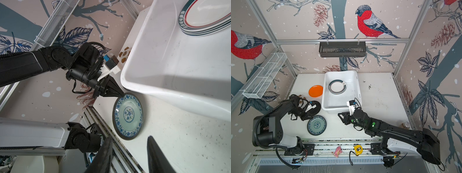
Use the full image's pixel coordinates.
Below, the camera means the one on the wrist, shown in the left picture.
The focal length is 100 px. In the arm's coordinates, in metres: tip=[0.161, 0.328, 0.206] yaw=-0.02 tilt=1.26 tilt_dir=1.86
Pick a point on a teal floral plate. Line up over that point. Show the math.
Teal floral plate: pixel (127, 116)
Spot straight below the gripper: (191, 153)
Gap right in the picture ~ -0.174 m
Gap up in the picture ~ 0.119 m
Picture right, in the arm's axes = (cos(yaw), sin(yaw)) = (cos(-0.02), sin(-0.02)) = (1.000, -0.020)
Picture up, in the arm's axes = (-sin(yaw), cos(yaw)) = (0.020, 1.000)
Move = gap right * picture right + gap up * picture up = -0.174 * (1.000, -0.020) + 0.119 * (0.020, 1.000) = (-0.172, 0.122) m
Target = tip + move = (0.161, 0.328) + (-0.172, 0.122) = (-0.011, 0.450) m
Length of the move = sqrt((-0.172)**2 + 0.122**2) = 0.211 m
Lined up already (within 0.02 m)? 0.211 >= 0.02, so no
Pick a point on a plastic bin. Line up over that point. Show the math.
Plastic bin: pixel (186, 67)
Spot straight below the gripper: (191, 153)
Gap right in the picture ~ 0.062 m (as if seen from straight overhead; perspective puts the point's pixel left of the landing spot)
Gap up in the picture ~ 0.195 m
Picture right, in the arm's axes = (cos(yaw), sin(yaw)) = (cos(-0.02), sin(-0.02)) = (1.000, -0.020)
Picture up, in the arm's axes = (-sin(yaw), cos(yaw)) = (0.020, 1.000)
Move = gap right * picture right + gap up * picture up = 0.062 * (1.000, -0.020) + 0.195 * (0.020, 1.000) = (0.066, 0.194) m
Target = tip + move = (0.161, 0.328) + (0.066, 0.194) = (0.227, 0.522) m
Length of the move = sqrt(0.066**2 + 0.194**2) = 0.205 m
Lined up already (within 0.02 m)? 0.205 >= 0.02, so no
